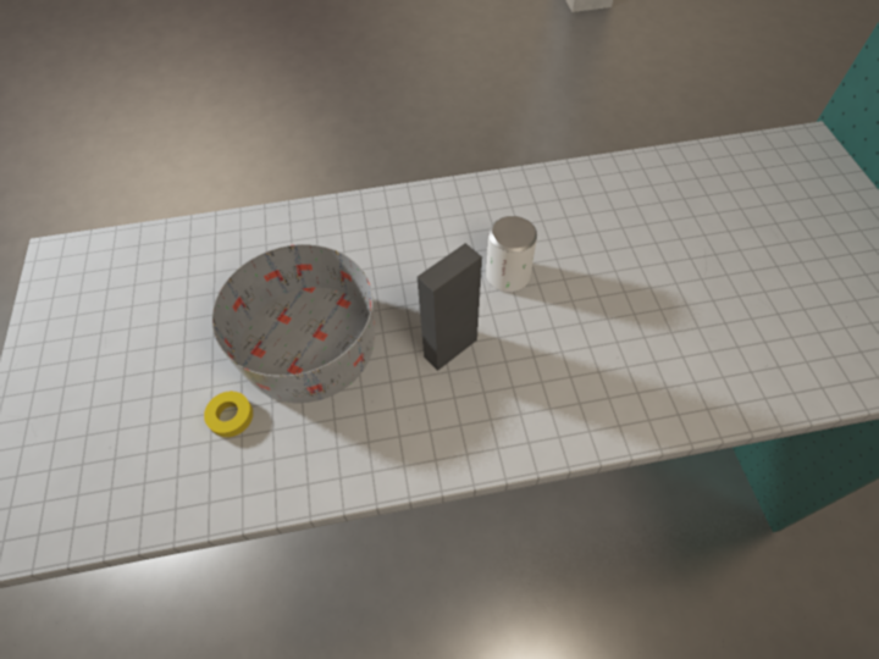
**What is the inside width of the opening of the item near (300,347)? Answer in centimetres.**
22.7

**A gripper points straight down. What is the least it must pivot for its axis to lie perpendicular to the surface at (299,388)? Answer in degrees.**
85

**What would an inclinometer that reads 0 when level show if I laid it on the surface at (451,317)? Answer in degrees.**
90

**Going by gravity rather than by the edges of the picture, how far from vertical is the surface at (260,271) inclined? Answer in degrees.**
4

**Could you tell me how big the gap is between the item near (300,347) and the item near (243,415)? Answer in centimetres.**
1.9

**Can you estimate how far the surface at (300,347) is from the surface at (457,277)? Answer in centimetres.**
31.5

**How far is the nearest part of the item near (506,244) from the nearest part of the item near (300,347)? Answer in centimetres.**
19.7

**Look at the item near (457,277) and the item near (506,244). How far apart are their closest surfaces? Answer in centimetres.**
9.2

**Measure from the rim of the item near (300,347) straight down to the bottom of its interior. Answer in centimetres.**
9.9

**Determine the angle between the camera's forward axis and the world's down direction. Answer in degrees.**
32

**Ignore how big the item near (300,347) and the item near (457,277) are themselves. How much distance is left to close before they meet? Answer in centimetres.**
7.2

